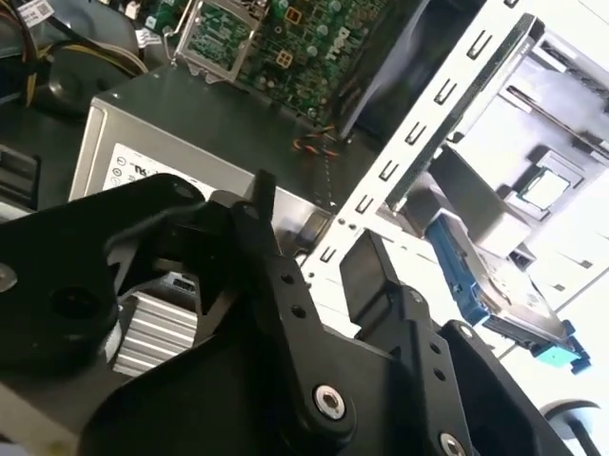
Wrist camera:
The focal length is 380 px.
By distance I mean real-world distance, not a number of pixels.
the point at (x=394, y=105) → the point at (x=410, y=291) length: 4 inches
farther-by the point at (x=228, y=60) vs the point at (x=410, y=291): 7 inches
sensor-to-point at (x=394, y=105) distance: 7 inches
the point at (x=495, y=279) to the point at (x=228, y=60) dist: 11 inches
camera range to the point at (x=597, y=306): 19 inches
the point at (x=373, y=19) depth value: 11 inches
